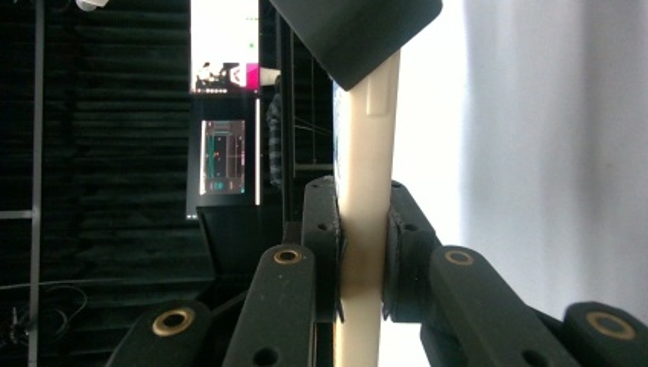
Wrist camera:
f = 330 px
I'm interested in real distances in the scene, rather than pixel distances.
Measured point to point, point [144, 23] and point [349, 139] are 8.2 feet apart.
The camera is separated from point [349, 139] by 0.3 feet.
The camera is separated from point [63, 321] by 6.3 feet.
